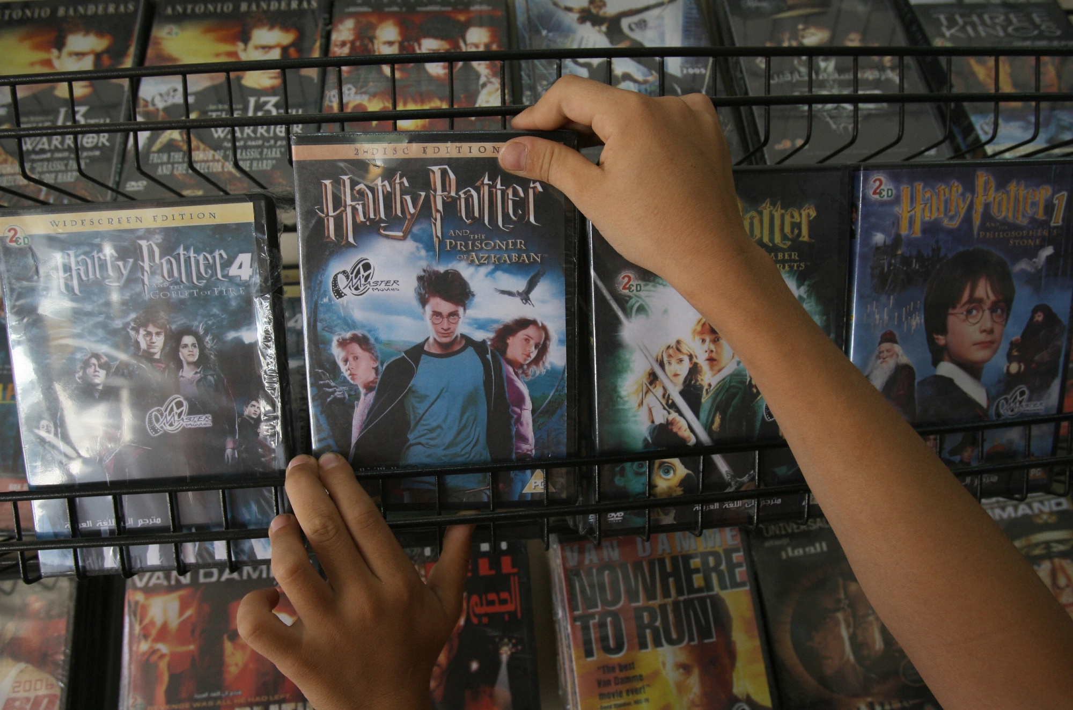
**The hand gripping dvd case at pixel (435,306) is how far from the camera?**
Maybe 12.6 in.

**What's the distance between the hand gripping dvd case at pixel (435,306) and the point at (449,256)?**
About 1.0 in.

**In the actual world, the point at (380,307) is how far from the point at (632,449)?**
I'd say 5.8 in.

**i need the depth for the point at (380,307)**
It's about 12.5 in away.

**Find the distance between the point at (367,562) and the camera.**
Approximately 11.8 in.

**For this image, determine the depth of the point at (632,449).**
Roughly 13.4 in from the viewpoint.

